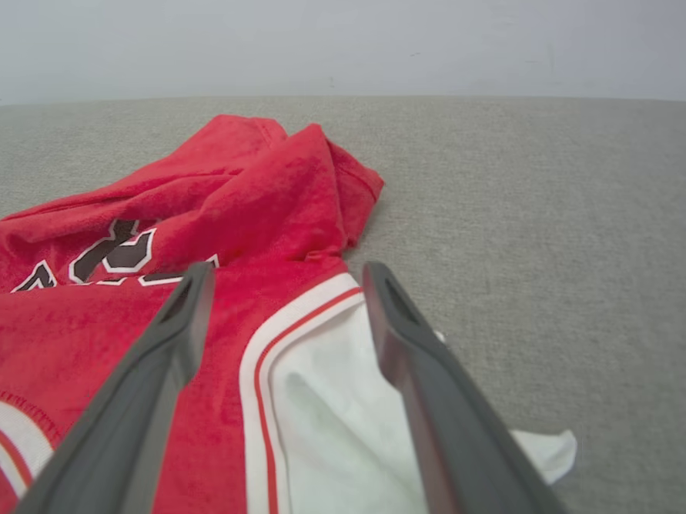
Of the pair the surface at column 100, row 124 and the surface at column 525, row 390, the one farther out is the surface at column 100, row 124.
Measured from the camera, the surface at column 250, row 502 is 13.8 cm away.
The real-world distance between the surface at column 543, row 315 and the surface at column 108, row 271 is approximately 22.4 cm.
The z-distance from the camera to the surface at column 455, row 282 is 21.0 cm.
